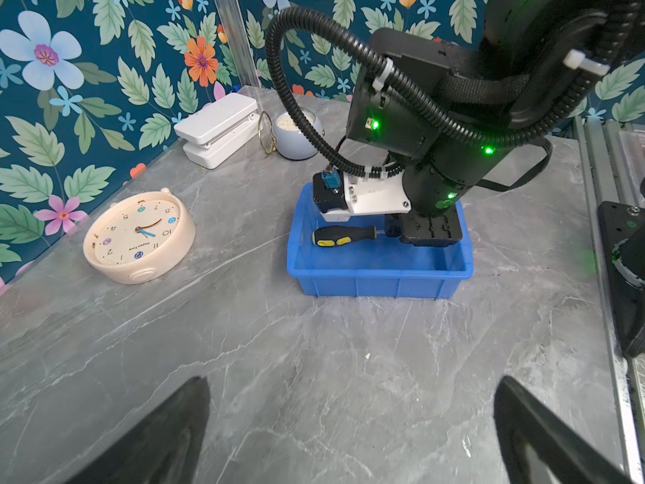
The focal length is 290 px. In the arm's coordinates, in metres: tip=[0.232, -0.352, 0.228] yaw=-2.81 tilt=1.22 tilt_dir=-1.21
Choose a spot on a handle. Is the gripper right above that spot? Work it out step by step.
Handle: pixel (331, 236)
Spot straight below the gripper: (370, 469)
Offset right in the picture ~ -0.040 m
Offset up in the picture ~ 0.222 m
Picture right, in the arm's axes = (cos(yaw), sin(yaw)) = (cos(-2.81), sin(-2.81)) = (-0.946, -0.326)
Picture up, in the arm's axes = (-sin(yaw), cos(yaw)) = (0.326, -0.946)
Move = offset right * picture right + offset up * picture up = -0.040 * (-0.946, -0.326) + 0.222 * (0.326, -0.946) = (0.110, -0.197) m
Target = tip + move = (0.232, -0.352) + (0.110, -0.197) = (0.342, -0.549) m
Distance to move = sqrt(0.110**2 + (-0.197)**2) = 0.226 m
Lined up (within 0.02 m)? 0.226 >= 0.02, so no
